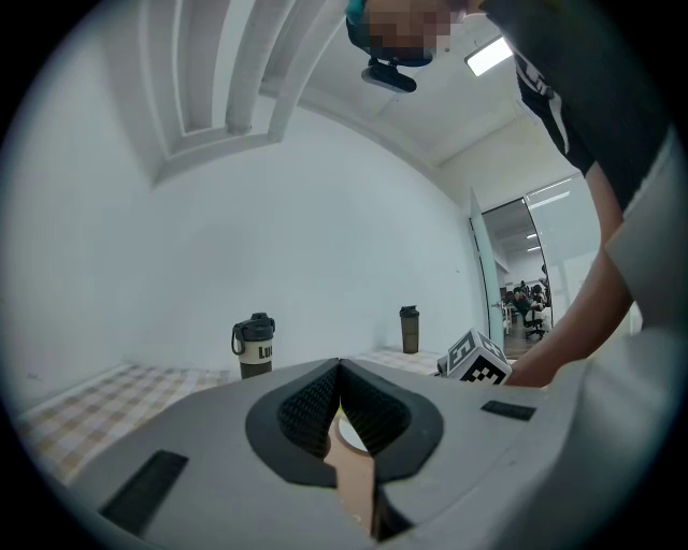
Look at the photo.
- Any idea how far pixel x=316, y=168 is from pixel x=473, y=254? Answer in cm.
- Just about 242.9cm.
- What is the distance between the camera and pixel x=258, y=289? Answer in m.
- About 0.583m.
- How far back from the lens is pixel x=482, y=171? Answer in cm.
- It's about 217.4cm away.
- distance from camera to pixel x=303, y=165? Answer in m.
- 0.807m or so.
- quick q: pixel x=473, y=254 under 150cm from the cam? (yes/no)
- No
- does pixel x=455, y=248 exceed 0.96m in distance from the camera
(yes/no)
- Yes
